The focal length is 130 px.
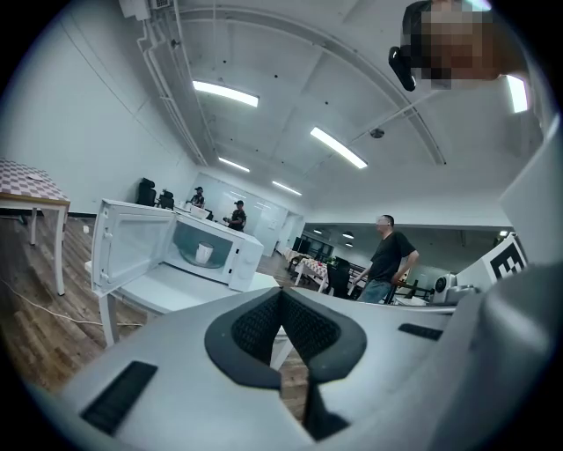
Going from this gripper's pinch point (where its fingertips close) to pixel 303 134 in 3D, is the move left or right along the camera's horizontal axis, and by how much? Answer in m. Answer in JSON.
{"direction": "right", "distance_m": 0.582}

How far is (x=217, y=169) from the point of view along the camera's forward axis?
5274 mm

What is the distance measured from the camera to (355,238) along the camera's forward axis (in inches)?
225.75

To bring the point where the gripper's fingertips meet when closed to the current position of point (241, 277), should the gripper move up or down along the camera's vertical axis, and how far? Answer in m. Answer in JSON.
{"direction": "down", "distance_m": 0.195}

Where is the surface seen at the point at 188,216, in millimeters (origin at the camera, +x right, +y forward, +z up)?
(-406, 519, 30)

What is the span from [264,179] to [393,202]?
4.789 metres

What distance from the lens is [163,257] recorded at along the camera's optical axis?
459 millimetres

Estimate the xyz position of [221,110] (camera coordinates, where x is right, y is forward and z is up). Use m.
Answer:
(-1.707, 2.958, 3.245)

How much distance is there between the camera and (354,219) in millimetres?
3427

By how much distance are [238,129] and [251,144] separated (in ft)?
2.447

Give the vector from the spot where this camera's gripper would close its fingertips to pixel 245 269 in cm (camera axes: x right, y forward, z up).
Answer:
(-16.3, 45.7, -15.7)

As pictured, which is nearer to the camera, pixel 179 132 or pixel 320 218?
pixel 179 132

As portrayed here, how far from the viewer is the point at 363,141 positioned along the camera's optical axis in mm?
2353

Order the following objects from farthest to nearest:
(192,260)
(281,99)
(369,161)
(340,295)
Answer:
(369,161) > (281,99) > (340,295) > (192,260)

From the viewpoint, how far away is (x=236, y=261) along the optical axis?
57.4 centimetres

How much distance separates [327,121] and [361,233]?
4972mm

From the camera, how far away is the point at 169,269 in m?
0.459

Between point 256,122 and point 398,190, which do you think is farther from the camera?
point 256,122

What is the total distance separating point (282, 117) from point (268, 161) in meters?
2.395

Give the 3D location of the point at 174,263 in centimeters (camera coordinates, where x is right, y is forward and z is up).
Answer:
(-47.3, 48.8, -18.2)

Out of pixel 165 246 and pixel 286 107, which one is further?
pixel 286 107

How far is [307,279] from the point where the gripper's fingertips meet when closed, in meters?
4.219

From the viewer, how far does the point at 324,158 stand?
3755 millimetres

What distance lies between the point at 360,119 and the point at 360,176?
6.421ft

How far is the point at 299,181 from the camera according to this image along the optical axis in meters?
5.633

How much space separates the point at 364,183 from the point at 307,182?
2.640 meters

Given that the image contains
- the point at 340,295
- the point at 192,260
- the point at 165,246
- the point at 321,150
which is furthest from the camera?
the point at 321,150
